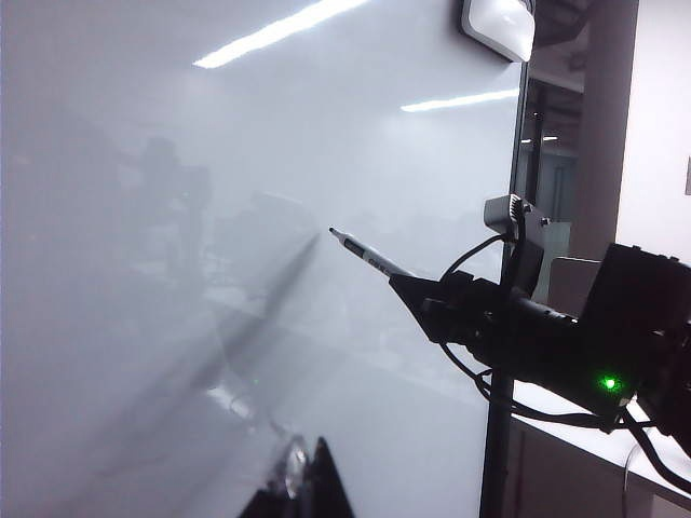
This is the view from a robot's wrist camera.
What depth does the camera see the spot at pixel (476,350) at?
14.4 inches
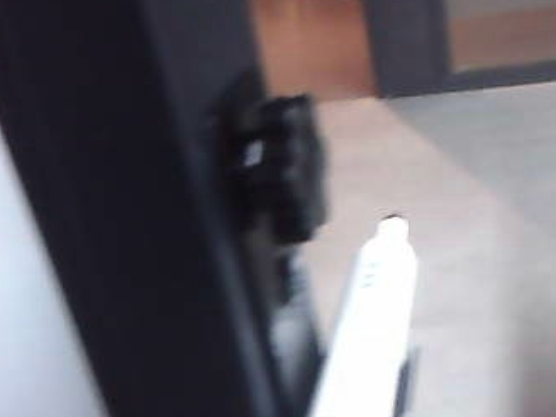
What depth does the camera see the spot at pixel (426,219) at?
77.6 inches
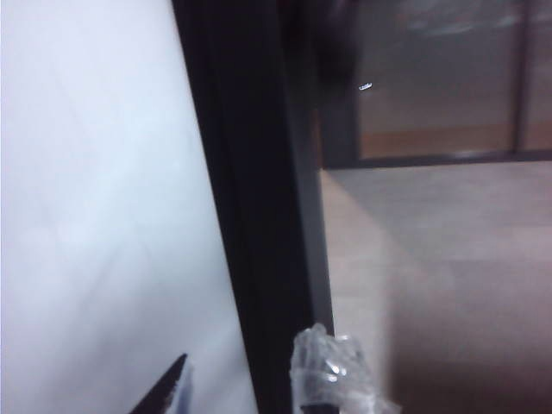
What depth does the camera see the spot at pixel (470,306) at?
59.2 inches
